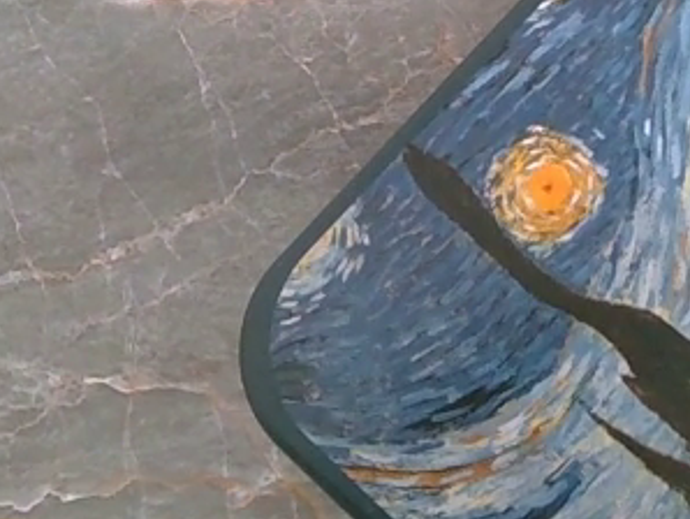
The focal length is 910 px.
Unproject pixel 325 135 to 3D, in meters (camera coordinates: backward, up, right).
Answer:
(-0.185, 0.025, -0.004)

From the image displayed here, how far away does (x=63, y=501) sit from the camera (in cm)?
18.1

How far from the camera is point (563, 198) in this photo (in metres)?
0.099

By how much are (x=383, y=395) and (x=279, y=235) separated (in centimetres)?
8.8

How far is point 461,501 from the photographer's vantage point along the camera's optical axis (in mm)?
96

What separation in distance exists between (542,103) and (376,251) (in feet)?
0.083

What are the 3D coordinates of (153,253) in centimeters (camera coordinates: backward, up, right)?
(-18.7, 0.1, -3.7)

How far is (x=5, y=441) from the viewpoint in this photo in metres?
0.185

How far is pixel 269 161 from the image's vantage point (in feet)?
0.610

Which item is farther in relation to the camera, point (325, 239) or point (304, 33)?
point (304, 33)

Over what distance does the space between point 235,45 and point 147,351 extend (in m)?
0.064

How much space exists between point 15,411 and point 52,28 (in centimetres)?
7.8

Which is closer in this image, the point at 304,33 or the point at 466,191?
the point at 466,191

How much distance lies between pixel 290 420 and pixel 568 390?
0.030 meters

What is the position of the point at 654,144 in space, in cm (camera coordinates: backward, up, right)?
(-9.8, 1.3, 3.5)

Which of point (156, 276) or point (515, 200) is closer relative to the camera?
point (515, 200)

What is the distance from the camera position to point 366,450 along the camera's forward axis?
9.8cm

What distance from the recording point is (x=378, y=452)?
98 millimetres

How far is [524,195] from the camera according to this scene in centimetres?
10.0

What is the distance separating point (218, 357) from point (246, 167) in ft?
0.124

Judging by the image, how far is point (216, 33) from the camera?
0.193m
